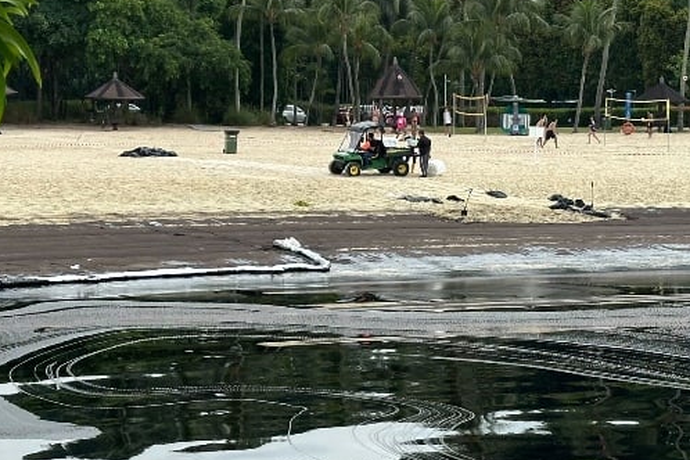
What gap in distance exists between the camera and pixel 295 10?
79259 mm

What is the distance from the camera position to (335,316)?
690 inches

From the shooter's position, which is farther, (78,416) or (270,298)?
(270,298)

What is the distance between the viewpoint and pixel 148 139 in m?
62.9

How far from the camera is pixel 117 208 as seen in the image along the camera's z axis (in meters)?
29.5

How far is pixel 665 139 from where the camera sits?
6922cm

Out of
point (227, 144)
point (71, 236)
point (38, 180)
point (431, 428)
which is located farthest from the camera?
point (227, 144)

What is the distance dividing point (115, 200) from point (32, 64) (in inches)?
1070

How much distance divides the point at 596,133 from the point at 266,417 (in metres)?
66.9

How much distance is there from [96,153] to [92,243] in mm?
25355

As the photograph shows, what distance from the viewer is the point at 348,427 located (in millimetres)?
11674

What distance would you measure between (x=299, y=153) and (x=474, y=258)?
27.8 m

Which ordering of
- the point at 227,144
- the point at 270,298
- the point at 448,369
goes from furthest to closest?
the point at 227,144 > the point at 270,298 > the point at 448,369

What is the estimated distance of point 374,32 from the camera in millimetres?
79998

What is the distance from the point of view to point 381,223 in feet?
93.2

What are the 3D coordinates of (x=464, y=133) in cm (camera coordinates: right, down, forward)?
(533, -428, 7694)

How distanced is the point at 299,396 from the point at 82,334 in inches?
148

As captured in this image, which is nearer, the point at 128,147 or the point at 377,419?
the point at 377,419

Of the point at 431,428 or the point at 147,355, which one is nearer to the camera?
the point at 431,428

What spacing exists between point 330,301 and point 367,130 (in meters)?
19.8

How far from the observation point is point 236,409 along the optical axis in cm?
1235

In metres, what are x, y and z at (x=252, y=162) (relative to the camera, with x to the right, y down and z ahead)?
(-2.40, -1.74, 44.70)

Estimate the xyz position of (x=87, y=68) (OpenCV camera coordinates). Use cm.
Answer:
(-1164, -730, 7789)
